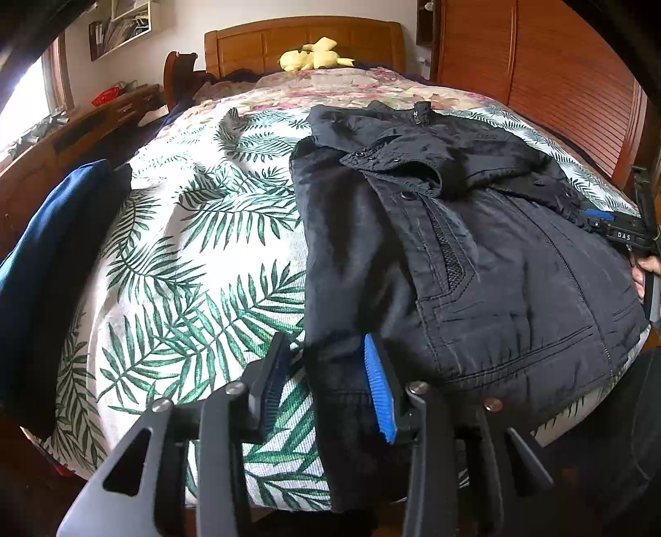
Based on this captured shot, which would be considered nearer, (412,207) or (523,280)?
(523,280)

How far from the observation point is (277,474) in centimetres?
8.7

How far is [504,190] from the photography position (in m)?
0.244

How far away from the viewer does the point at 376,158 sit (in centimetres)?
26.7

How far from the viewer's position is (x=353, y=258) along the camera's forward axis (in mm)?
150

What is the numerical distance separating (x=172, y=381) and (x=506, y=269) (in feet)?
0.697

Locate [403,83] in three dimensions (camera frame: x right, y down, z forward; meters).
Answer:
(0.404, -1.034, 1.040)

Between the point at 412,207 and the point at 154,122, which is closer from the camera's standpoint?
the point at 412,207

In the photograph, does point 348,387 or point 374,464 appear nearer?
point 374,464

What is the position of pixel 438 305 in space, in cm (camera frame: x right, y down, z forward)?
(6.1, 1.6, 13.0)

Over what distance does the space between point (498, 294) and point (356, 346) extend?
0.091m

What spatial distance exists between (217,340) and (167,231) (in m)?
0.131

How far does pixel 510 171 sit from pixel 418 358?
0.322m

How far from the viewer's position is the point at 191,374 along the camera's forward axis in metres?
0.116

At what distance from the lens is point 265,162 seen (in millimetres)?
317

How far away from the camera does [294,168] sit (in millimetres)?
275

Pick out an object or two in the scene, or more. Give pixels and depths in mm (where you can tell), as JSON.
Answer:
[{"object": "black jacket", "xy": [474, 257], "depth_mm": 148}, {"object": "wide bedspread", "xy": [197, 230], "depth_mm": 207}, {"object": "wooden headboard", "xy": [305, 38]}]

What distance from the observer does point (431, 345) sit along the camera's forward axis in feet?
0.381
